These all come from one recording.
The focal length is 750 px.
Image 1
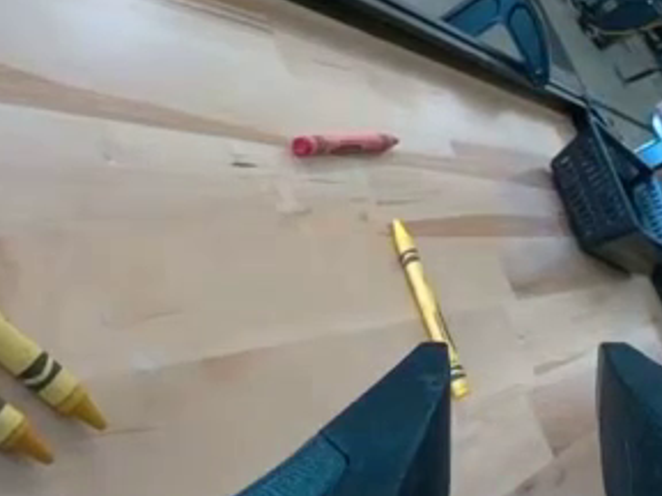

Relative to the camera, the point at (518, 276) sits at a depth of 0.472 metres.
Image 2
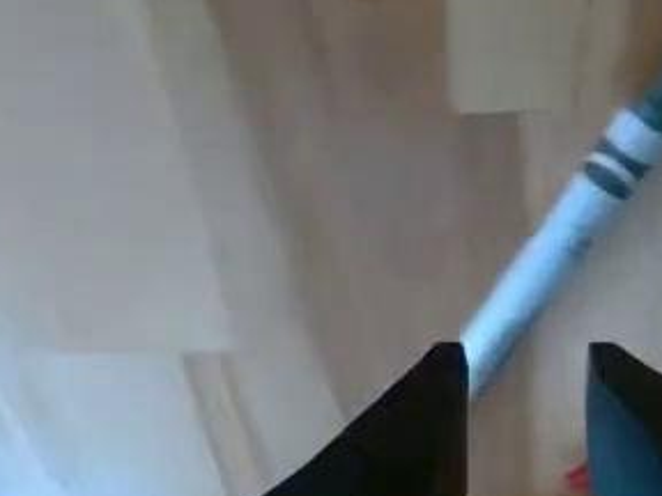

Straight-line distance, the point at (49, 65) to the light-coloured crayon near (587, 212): 0.084 metres.
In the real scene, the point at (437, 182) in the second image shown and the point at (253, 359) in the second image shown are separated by 0.052 metres, point to point.
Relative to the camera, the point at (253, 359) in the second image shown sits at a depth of 0.145 metres.
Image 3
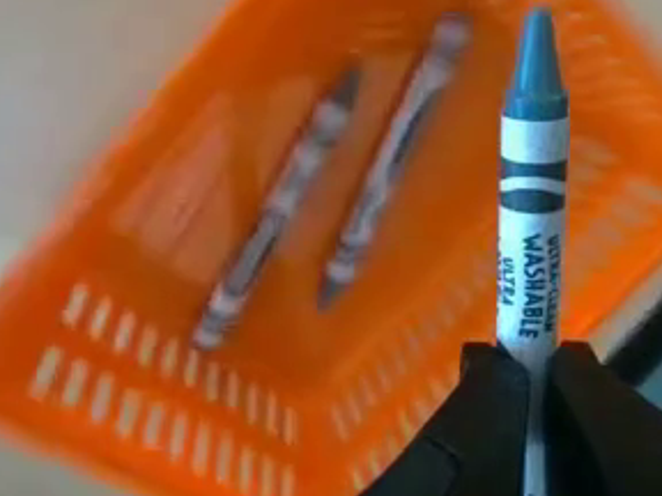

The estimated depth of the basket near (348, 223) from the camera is 0.219 metres.
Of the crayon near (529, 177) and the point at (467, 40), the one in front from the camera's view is the crayon near (529, 177).
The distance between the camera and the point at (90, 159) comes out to 0.207 metres.
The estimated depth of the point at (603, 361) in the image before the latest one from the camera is 0.093 metres.
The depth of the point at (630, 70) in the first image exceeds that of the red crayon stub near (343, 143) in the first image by 4.288 metres.
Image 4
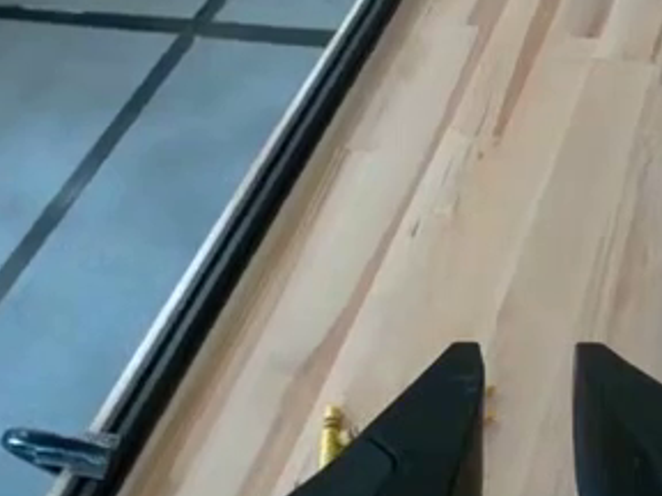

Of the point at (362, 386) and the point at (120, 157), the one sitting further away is the point at (120, 157).
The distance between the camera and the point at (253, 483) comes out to 0.438 metres.
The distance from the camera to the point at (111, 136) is 2.244 metres.
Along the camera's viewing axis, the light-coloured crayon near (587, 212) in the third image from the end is 0.110 metres out.
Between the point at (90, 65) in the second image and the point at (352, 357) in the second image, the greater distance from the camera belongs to the point at (352, 357) in the second image.
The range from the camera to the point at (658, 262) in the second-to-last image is 0.175 metres.
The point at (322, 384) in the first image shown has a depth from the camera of 0.287 metres.
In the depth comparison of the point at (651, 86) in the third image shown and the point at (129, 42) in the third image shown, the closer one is the point at (651, 86) in the third image shown.
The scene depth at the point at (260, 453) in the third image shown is 0.214 metres.
